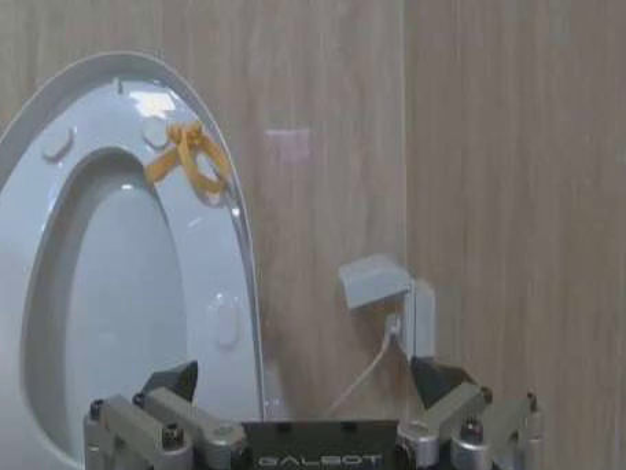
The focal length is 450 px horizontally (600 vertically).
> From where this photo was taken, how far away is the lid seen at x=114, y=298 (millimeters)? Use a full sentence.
The lid seen at x=114, y=298 has a depth from the camera of 585 millimeters.
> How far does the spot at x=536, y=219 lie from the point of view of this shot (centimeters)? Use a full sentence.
Along the camera's viewing axis, the spot at x=536, y=219 is 48.1 centimeters out.
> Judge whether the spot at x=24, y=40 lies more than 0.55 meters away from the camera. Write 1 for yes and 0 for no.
1
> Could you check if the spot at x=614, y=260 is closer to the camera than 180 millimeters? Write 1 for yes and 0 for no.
0
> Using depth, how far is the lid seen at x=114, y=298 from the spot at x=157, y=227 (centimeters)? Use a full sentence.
The lid seen at x=114, y=298 and the spot at x=157, y=227 are 9.2 centimeters apart.
